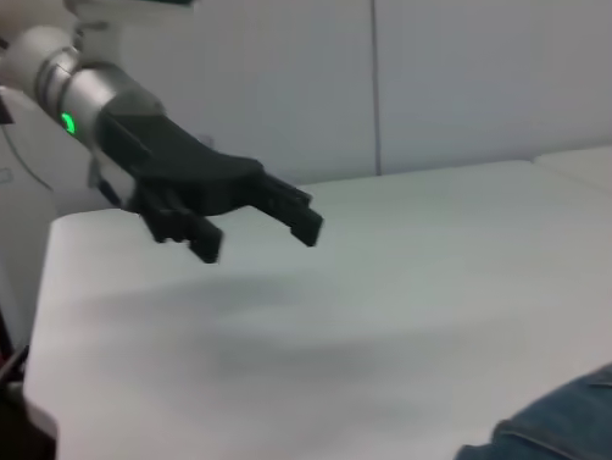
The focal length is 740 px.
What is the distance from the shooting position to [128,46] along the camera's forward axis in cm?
81.9

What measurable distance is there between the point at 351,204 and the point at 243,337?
0.32 metres

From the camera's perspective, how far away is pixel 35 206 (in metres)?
1.80

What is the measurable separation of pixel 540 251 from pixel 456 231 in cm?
9.0

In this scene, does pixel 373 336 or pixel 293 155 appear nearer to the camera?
pixel 373 336

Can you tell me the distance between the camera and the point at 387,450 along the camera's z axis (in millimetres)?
403

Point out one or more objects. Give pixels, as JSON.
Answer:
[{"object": "shorts", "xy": [589, 442]}]

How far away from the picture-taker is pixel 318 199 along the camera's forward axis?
842 mm

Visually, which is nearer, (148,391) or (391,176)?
(148,391)

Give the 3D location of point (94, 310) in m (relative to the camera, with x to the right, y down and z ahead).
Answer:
(-0.171, 0.065, 0.600)

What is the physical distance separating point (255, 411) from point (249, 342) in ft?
0.30

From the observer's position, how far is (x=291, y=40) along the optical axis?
851mm

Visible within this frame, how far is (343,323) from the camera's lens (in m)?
0.55

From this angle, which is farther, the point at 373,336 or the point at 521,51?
the point at 521,51

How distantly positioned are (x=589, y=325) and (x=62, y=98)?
390 millimetres

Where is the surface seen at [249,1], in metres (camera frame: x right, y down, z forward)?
(-0.064, -0.257, 0.827)

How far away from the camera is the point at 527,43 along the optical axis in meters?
0.91

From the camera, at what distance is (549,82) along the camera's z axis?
36.87 inches
